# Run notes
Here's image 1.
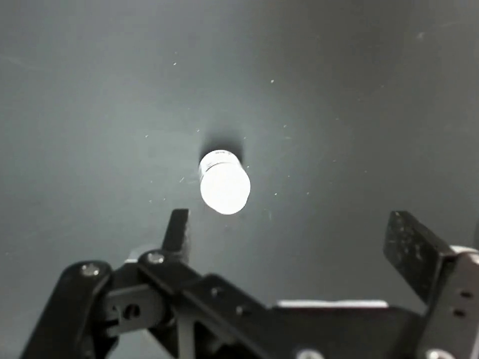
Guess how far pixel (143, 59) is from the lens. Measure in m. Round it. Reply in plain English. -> The z-distance from the camera to pixel (143, 59) is 0.43 m.
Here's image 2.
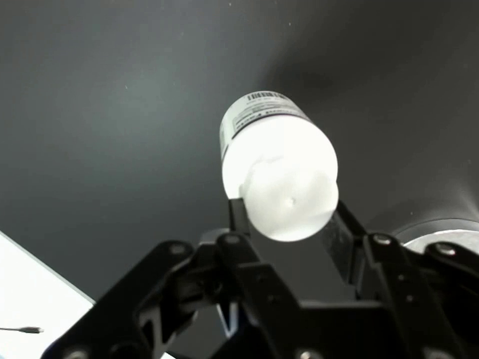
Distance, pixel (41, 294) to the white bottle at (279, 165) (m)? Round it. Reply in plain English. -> The distance separating pixel (41, 294) and the white bottle at (279, 165) is roughly 0.45 m.
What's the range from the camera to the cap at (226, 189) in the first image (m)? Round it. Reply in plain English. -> The z-distance from the camera to the cap at (226, 189) in the first image is 0.40 m.
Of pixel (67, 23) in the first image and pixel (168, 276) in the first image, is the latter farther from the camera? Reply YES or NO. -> NO
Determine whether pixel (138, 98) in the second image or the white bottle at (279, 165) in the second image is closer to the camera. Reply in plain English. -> Between pixel (138, 98) in the second image and the white bottle at (279, 165) in the second image, the lens is nearest to the white bottle at (279, 165) in the second image.
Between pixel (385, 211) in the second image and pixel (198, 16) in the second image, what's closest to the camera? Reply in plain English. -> Comparing how far pixel (385, 211) in the second image and pixel (198, 16) in the second image are from the camera, the nearer is pixel (198, 16) in the second image.
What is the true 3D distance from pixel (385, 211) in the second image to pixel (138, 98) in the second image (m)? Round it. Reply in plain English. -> The distance separating pixel (385, 211) in the second image and pixel (138, 98) in the second image is roughly 0.27 m.
